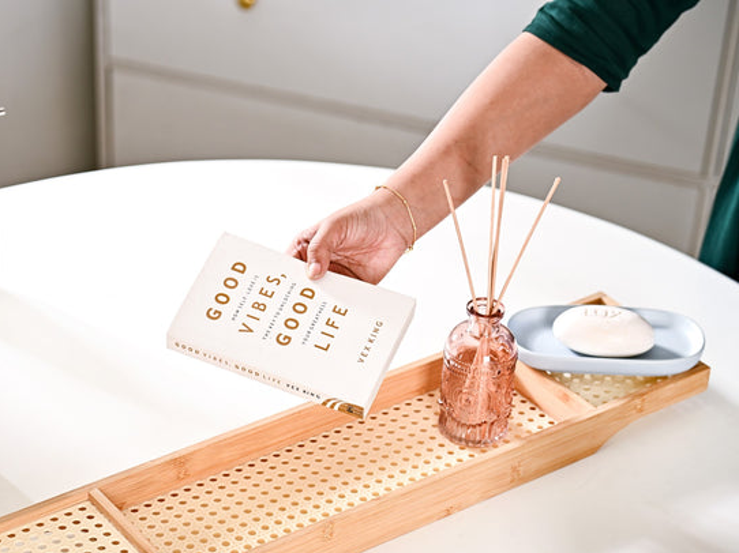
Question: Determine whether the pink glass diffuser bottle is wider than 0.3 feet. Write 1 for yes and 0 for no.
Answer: 0

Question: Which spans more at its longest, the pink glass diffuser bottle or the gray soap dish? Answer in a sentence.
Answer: When the pink glass diffuser bottle is compared to the gray soap dish, the one with the greater longest dimension is the gray soap dish.

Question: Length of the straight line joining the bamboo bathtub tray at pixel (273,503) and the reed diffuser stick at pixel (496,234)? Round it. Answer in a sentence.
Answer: In the real scene, the bamboo bathtub tray at pixel (273,503) and the reed diffuser stick at pixel (496,234) are separated by 1 foot, point to point.

